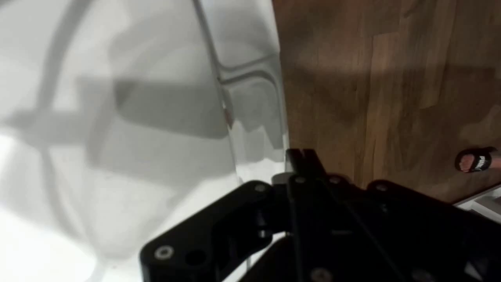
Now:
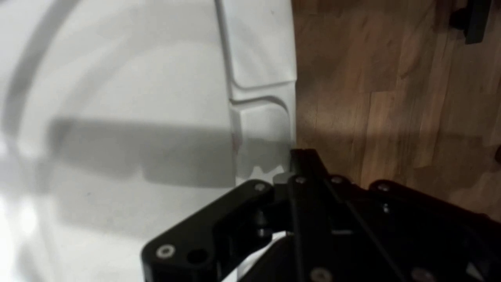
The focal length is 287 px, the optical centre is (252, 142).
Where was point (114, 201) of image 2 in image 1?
[129, 182]
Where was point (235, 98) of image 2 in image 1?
[222, 77]
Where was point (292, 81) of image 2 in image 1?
[276, 53]
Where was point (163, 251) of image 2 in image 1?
on the gripper
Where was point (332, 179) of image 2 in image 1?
on the gripper
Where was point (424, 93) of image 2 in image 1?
[429, 30]
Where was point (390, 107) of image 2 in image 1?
[394, 49]
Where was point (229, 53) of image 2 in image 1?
[211, 38]
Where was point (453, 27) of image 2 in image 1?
out of view
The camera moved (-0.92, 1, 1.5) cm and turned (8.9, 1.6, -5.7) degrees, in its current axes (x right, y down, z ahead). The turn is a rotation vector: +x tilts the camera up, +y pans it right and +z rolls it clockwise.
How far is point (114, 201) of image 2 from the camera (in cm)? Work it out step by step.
Same point in image 1: (129, 182)
Lens distortion: small
Corrected for the turn = (129, 182) rotated by (-8.9, -1.6, 5.7) degrees = (110, 216)
Disparity in y = 216 − 201 = 15 px
Pixels from centre = 216 − 142 = 74 px
Depth = (focal length × move down − pixels from centre × move ahead) ÷ disparity = (287 × 1 − 74 × 1.5) ÷ 15 = (287 − 111) ÷ 15 = 176 ÷ 15 = 11.7 cm
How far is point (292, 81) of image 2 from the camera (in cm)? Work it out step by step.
Same point in image 1: (276, 53)
Lens distortion: small
Corrected for the turn = (276, 53) rotated by (-8.9, -1.6, 5.7) degrees = (273, 102)
Disparity in y = 102 − 81 = 21 px
Pixels from centre = 102 − 142 = -40 px
Depth = (focal length × move down − pixels from centre × move ahead) ÷ disparity = (287 × 1 − (-40) × 1.5) ÷ 21 = (287 − (-60)) ÷ 21 = 347 ÷ 21 = 16.5 cm
